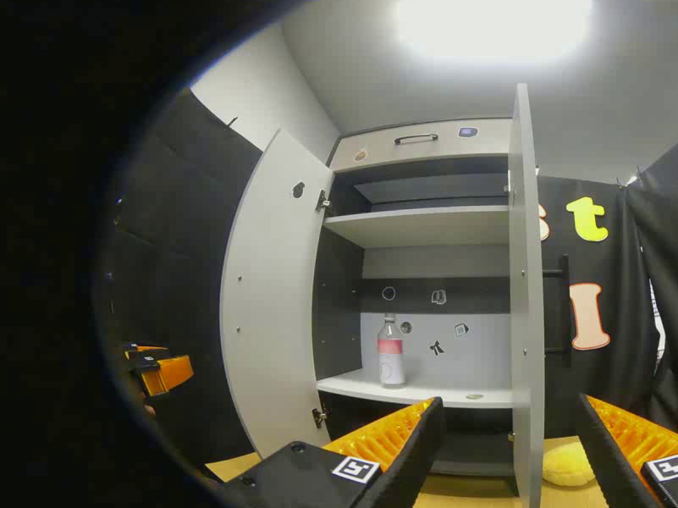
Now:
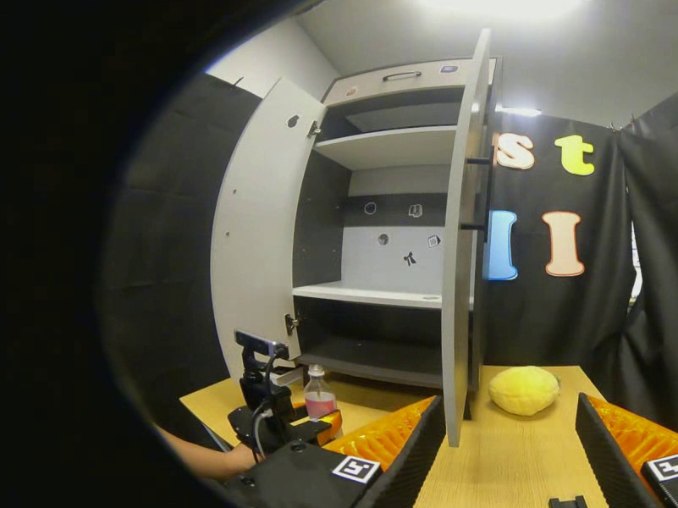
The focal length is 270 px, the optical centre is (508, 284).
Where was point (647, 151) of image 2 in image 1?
[659, 207]
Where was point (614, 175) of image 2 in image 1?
[627, 236]
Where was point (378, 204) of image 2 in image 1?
[397, 289]
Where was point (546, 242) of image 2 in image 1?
[570, 316]
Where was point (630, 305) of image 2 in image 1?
[656, 366]
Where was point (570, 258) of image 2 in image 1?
[595, 330]
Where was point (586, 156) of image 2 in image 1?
[598, 219]
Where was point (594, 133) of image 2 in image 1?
[603, 193]
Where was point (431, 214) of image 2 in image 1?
[456, 301]
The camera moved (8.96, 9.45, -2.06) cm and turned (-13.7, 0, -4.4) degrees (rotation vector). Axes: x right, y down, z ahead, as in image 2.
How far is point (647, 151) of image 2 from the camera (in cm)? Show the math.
In image 1: (659, 207)
Lens distortion: too large to triangulate
Depth by eye: about 88.9 cm
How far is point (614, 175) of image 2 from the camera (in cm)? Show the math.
In image 1: (627, 236)
Lens distortion: too large to triangulate
Depth by eye: about 106.9 cm
